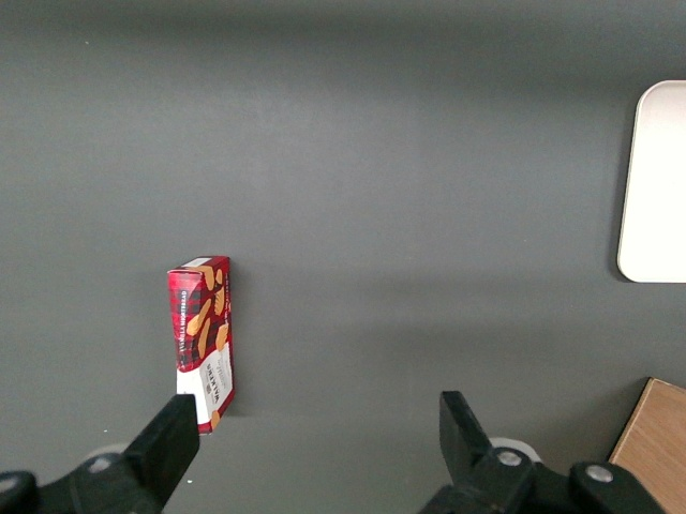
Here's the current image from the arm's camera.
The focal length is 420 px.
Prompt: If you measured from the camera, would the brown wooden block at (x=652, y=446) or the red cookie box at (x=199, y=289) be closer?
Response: The red cookie box

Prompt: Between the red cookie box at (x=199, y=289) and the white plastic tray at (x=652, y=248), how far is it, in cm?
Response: 57.6 cm

